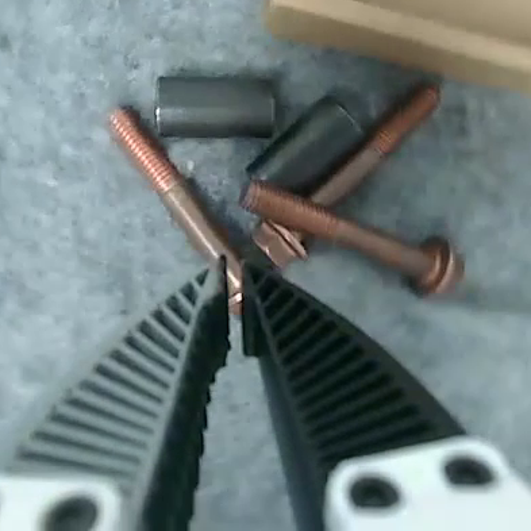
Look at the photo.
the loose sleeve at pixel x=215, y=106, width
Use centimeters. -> 2 centimeters
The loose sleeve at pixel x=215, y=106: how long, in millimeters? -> 35 millimeters
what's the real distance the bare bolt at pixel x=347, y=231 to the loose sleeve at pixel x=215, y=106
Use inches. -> 2 inches
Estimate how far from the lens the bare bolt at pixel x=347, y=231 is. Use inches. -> 7 inches
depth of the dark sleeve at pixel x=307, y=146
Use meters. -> 0.18 meters
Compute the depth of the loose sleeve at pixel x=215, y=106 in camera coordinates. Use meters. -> 0.17 meters
